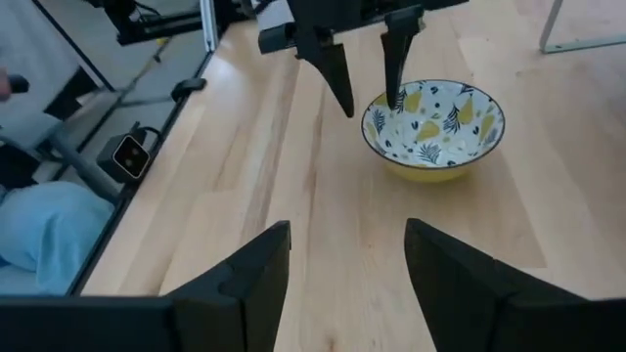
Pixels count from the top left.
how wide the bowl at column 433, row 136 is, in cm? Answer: The bowl at column 433, row 136 is roughly 11.8 cm across.
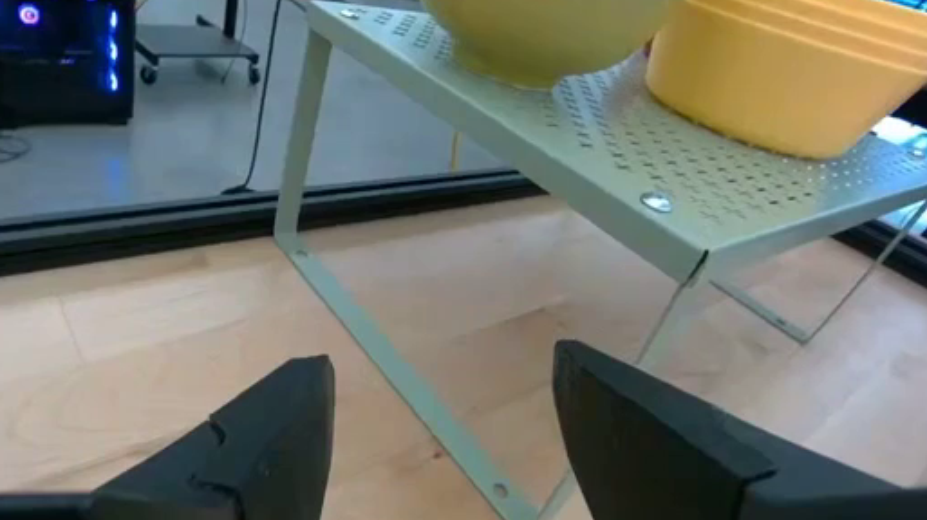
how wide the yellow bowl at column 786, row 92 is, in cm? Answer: The yellow bowl at column 786, row 92 is roughly 4.7 cm across.
